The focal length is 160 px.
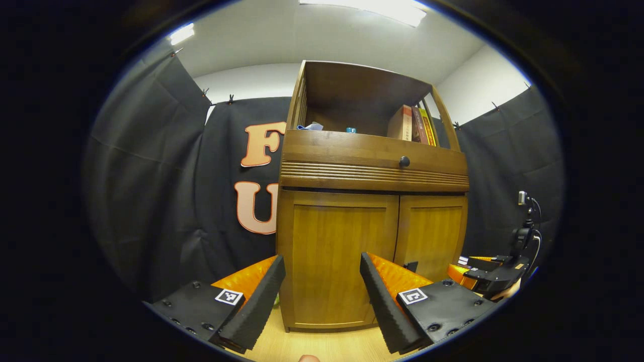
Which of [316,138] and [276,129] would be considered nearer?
[316,138]

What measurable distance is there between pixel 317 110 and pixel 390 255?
0.81m

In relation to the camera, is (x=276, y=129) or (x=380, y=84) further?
(x=276, y=129)

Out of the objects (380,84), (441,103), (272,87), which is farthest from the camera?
(272,87)

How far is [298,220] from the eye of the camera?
0.33 metres

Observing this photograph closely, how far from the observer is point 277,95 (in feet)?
3.30

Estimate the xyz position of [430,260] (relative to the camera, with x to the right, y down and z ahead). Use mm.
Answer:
(307, 246, 327)

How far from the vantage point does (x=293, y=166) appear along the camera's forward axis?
338 mm

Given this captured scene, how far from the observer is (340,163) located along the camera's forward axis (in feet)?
1.13

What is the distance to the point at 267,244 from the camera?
2.599 feet

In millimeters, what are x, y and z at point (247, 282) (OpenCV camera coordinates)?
(-53, 80, 85)

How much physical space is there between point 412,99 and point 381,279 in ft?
2.91

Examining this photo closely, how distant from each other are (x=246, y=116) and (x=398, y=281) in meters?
1.13

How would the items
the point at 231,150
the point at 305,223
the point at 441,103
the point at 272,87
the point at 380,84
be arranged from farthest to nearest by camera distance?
the point at 272,87, the point at 231,150, the point at 380,84, the point at 441,103, the point at 305,223

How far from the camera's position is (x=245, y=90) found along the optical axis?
1.01 m

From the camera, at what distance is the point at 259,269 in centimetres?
11.0

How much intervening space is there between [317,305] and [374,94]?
3.169ft

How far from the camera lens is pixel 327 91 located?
66.7cm

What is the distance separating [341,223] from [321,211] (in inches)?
2.11

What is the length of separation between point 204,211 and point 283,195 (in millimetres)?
703

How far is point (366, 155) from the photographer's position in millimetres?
352

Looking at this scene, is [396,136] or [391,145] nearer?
[391,145]

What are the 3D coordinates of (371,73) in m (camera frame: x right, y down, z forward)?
(0.217, -0.541, 0.518)
